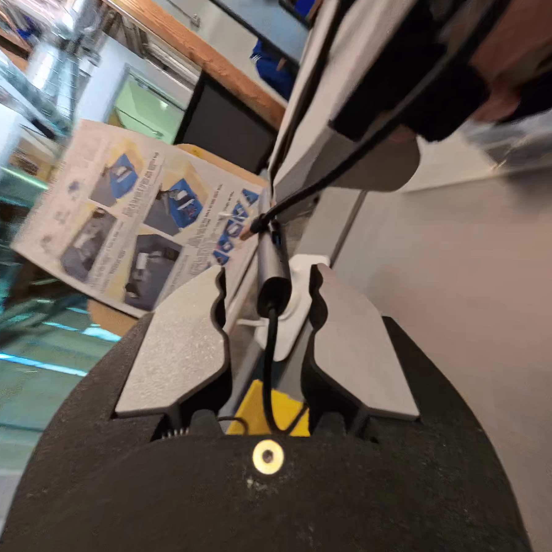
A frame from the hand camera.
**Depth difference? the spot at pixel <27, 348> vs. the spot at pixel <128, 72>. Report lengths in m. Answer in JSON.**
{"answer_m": 1.13}

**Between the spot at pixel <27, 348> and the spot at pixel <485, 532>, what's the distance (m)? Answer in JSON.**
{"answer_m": 6.55}

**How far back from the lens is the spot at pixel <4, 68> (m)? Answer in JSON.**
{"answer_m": 1.88}

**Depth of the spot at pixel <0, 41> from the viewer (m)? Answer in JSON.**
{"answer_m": 2.69}

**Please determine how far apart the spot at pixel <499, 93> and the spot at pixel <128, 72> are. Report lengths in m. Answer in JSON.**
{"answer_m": 4.63}

